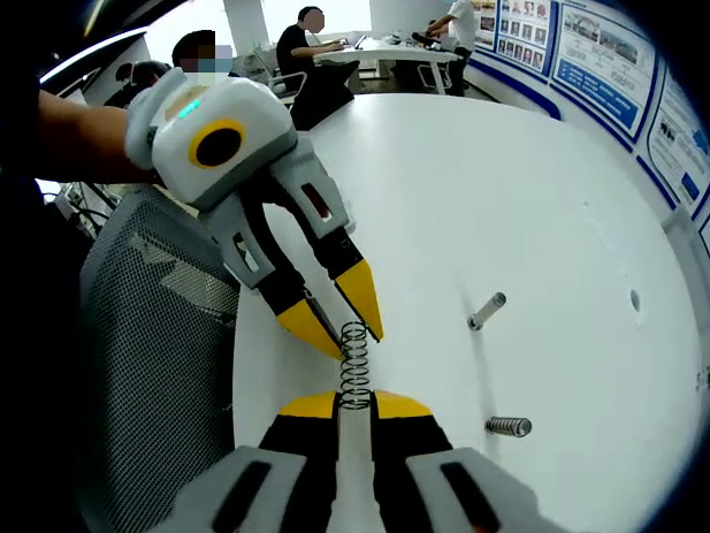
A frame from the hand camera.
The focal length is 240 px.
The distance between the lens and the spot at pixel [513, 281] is 0.23 meters.
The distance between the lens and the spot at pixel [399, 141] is 0.40 meters.
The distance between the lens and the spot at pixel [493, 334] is 0.21 meters.
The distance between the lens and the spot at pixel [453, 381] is 0.19 meters.
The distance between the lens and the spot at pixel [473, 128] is 0.43 meters.
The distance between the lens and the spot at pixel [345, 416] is 0.18 meters.
